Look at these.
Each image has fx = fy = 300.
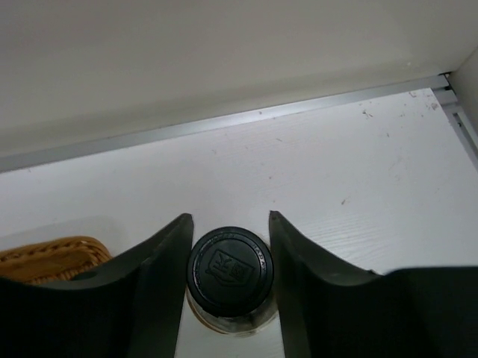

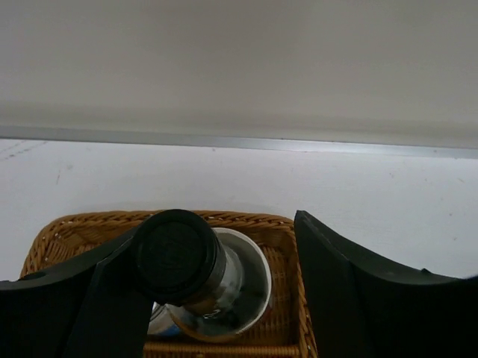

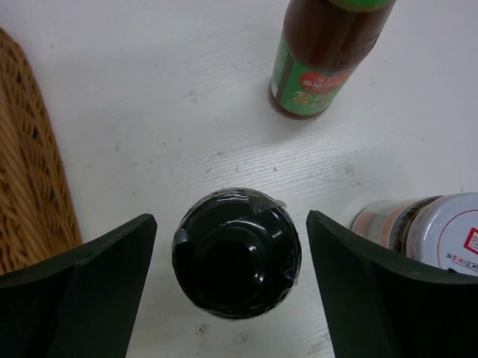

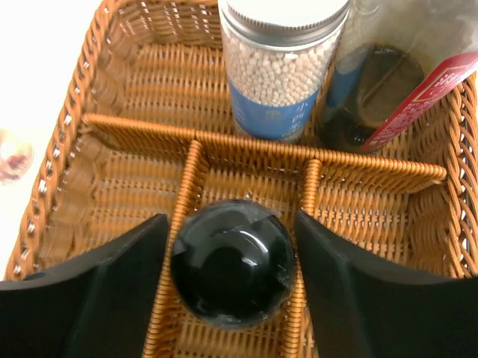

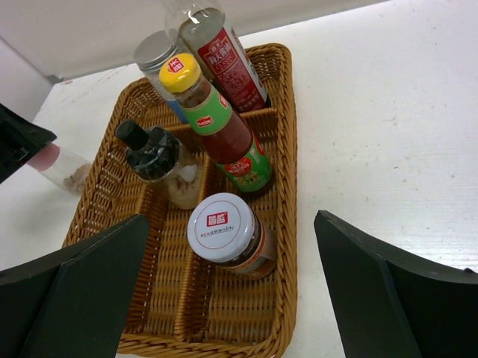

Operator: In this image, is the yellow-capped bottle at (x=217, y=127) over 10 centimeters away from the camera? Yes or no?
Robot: yes
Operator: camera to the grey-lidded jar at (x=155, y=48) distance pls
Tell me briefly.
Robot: Roughly 33.2 centimeters.
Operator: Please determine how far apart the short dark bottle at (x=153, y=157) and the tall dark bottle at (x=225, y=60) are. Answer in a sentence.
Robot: I get 12.9 centimeters.
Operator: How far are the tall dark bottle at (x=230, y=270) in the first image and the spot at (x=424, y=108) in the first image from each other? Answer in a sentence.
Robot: The distance is about 43.7 centimeters.
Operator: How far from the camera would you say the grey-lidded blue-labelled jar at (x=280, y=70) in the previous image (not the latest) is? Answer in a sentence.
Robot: It's roughly 13.6 centimeters from the lens.
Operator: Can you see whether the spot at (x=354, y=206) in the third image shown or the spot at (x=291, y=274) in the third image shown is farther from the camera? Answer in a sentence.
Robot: That would be the spot at (x=354, y=206) in the third image shown.
